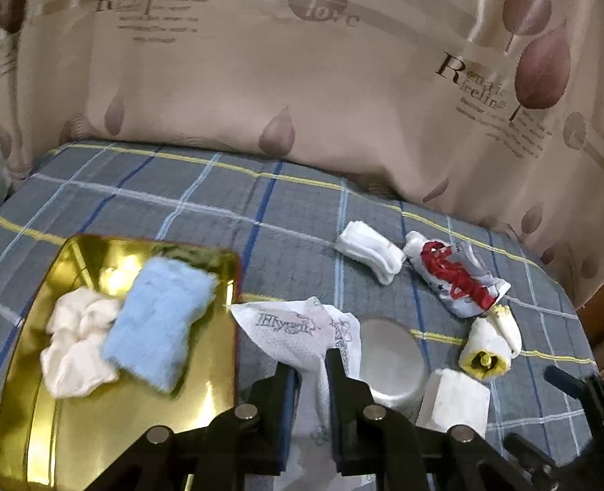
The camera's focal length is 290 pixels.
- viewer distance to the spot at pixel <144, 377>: 0.159 m
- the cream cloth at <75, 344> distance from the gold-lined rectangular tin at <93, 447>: 0.079 m
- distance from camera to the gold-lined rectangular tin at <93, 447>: 0.128 m
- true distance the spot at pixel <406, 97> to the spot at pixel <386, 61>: 0.061 m
